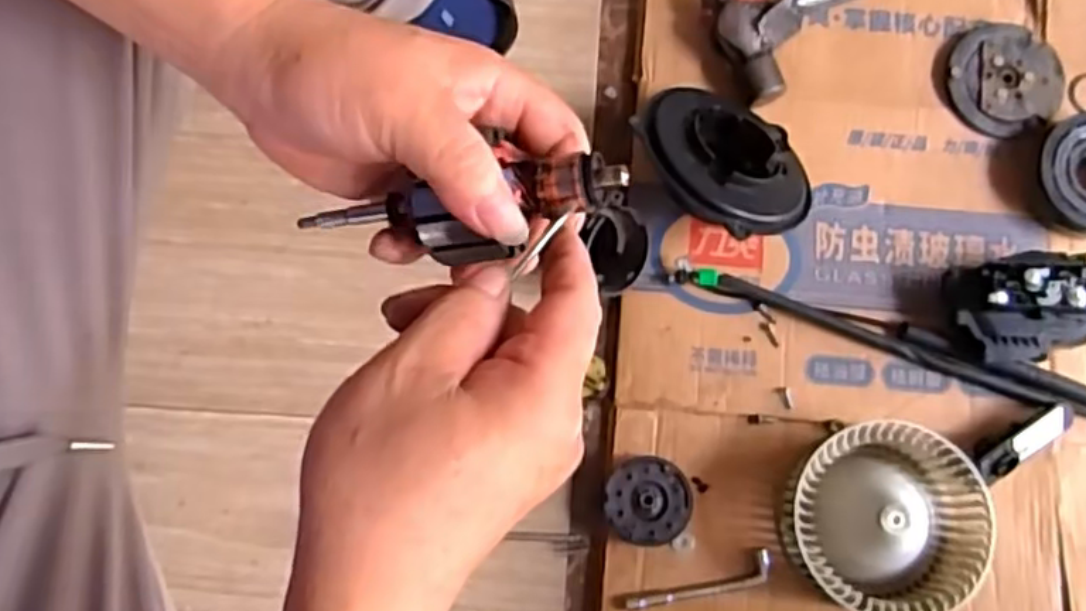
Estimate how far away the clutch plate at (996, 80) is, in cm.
77.7
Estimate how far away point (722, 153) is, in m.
0.698
